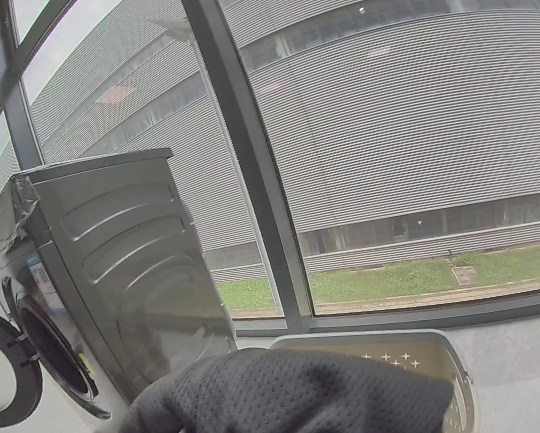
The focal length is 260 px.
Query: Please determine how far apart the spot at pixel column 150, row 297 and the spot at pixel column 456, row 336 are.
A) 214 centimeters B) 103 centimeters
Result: B
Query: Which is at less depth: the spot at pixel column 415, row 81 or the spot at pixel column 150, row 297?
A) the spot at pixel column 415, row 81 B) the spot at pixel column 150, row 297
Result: B
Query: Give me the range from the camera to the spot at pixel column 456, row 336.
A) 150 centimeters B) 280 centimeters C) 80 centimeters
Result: C
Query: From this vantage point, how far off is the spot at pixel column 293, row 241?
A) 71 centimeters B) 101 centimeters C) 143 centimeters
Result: B
